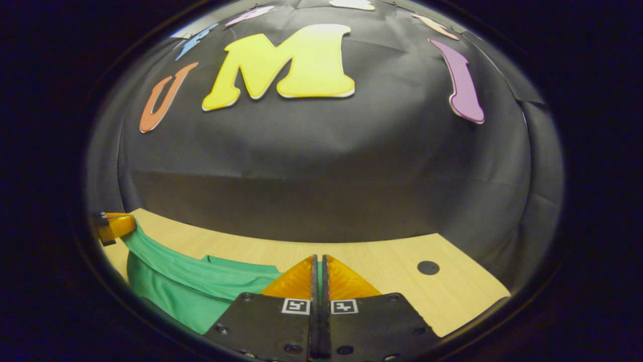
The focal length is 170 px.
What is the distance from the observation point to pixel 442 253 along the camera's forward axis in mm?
281

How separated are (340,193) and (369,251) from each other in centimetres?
17.3

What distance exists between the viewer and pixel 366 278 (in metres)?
0.24

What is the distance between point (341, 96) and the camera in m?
0.25

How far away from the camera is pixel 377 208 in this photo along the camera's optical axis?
0.32 meters

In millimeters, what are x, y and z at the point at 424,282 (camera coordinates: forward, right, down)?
(204, 193, 209)

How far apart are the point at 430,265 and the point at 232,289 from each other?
15.29 inches

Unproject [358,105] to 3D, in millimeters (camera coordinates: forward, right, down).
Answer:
(249, 65, -162)

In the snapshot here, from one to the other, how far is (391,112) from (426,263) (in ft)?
1.19

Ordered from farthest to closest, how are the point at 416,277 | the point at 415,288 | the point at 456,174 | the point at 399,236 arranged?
the point at 399,236
the point at 456,174
the point at 416,277
the point at 415,288

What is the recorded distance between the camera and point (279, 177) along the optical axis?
283 millimetres

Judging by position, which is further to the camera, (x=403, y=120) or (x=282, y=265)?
(x=282, y=265)

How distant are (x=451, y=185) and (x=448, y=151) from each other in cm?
9.8

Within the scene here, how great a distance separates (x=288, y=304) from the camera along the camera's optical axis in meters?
0.06

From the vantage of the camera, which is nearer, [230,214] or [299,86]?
[299,86]

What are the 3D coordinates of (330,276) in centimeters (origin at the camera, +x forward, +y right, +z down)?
(10.0, 0.6, 7.6)

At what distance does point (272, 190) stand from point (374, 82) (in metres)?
0.31

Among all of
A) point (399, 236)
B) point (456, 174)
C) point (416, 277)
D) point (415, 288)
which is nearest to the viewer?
point (415, 288)

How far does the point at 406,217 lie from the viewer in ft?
1.10

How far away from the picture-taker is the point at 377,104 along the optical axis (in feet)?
0.80

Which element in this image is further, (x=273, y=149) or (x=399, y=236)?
(x=399, y=236)

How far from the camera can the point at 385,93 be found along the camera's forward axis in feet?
0.78

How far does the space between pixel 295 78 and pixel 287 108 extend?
0.08 m
